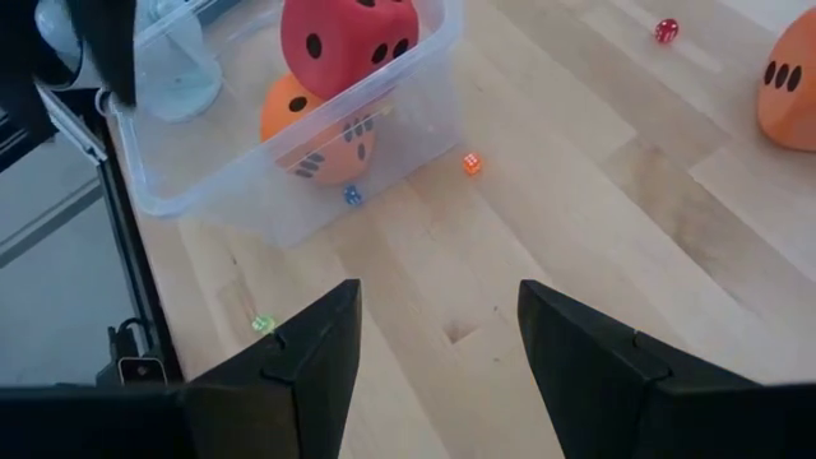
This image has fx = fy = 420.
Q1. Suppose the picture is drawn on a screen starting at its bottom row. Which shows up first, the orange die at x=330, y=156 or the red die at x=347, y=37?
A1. the orange die

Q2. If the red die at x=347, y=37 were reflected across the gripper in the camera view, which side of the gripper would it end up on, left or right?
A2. right

